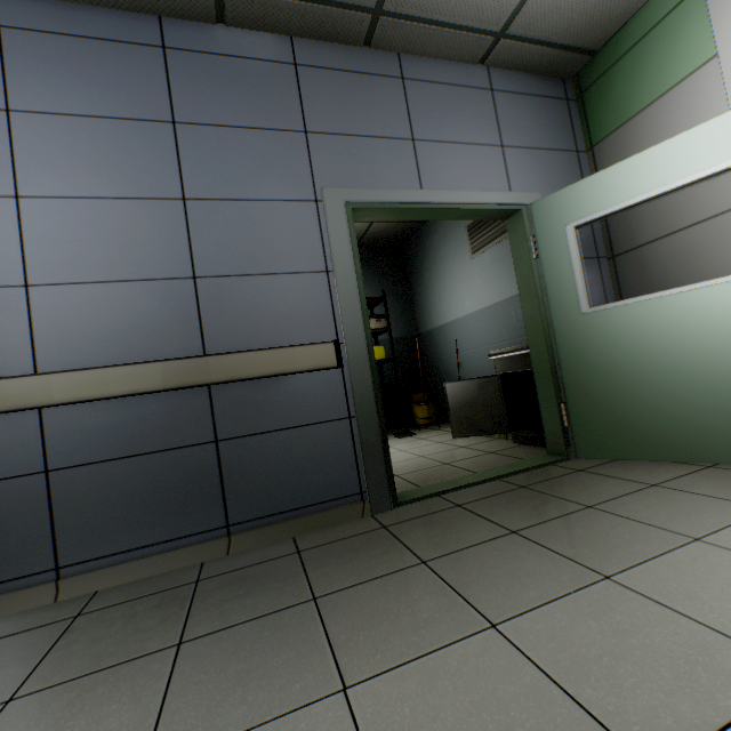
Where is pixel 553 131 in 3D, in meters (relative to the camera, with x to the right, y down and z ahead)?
(1.64, -2.04, 3.20)

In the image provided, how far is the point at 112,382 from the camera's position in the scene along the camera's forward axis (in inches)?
76.9

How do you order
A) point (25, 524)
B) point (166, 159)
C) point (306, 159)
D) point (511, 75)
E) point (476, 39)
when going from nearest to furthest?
point (25, 524) < point (166, 159) < point (306, 159) < point (476, 39) < point (511, 75)

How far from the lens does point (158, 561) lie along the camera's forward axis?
1.97 m

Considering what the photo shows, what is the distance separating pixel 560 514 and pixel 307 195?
2445mm

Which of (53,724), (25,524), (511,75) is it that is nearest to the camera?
(53,724)

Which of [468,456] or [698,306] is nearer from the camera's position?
[698,306]

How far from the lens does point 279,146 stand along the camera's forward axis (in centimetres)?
243

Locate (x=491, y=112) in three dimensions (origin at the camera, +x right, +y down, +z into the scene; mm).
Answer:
(1039, -2083, 3010)

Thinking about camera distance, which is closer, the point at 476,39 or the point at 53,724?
the point at 53,724

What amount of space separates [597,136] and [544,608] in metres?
3.70

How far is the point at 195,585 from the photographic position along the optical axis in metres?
1.77

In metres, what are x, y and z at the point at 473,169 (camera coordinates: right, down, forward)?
(0.85, -1.55, 2.89)

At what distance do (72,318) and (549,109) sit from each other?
13.0 ft

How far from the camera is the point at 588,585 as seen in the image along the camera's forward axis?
4.29ft

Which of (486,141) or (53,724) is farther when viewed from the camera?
(486,141)

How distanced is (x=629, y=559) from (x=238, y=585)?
5.49ft

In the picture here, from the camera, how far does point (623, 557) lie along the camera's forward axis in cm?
144

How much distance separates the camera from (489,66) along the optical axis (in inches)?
120

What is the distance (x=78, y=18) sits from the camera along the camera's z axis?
2.13 m

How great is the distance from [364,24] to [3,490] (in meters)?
3.55

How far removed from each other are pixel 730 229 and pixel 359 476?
2950mm

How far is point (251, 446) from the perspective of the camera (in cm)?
219
